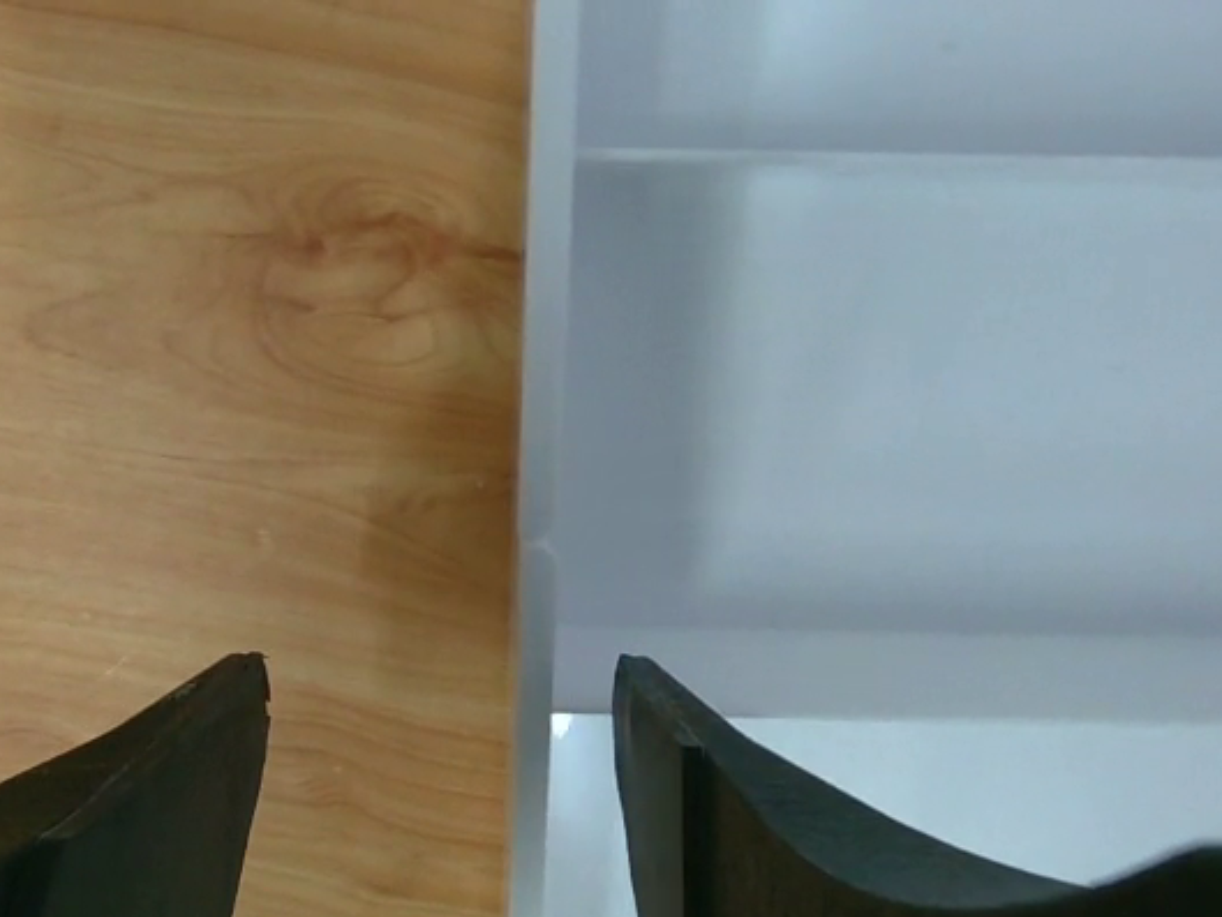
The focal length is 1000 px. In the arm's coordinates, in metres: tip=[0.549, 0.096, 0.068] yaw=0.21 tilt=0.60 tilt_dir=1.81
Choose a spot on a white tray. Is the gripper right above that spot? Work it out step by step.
White tray: at (992, 474)
Spot straight below the gripper: (448, 603)
Offset right in the image ~ 0.096 m
Offset up in the image ~ 0.025 m
Image right, in the arm's axes = (cos(yaw), sin(yaw)) = (cos(0.21), sin(0.21)) = (0.978, 0.208)
Image up, in the arm's axes = (-sin(yaw), cos(yaw)) = (-0.208, 0.978)
Move = offset right * image right + offset up * image up = 0.096 * (0.978, 0.208) + 0.025 * (-0.208, 0.978) = (0.089, 0.044) m
New position = tip + move = (0.549, 0.096) + (0.089, 0.044) = (0.638, 0.140) m
Length of the move = sqrt(0.089**2 + 0.044**2) = 0.099 m
Lined up (within 0.02 m)? 0.099 >= 0.02, so no
